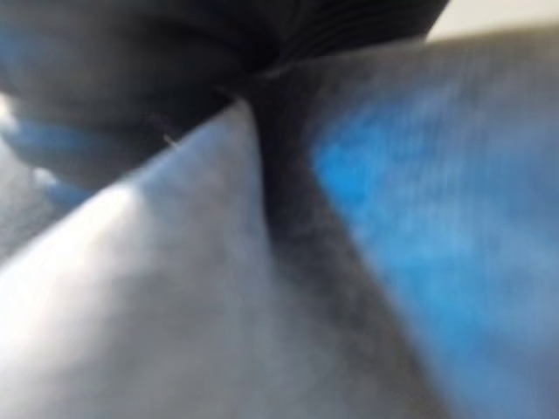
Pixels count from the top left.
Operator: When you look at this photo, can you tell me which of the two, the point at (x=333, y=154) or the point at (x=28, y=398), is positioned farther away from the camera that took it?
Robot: the point at (x=333, y=154)
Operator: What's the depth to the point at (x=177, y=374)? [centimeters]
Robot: approx. 3 cm
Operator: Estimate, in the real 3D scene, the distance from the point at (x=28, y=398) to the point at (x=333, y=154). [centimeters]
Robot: approx. 5 cm
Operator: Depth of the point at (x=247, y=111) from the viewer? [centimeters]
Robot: approx. 6 cm
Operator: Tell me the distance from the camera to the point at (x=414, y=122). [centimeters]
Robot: approx. 4 cm
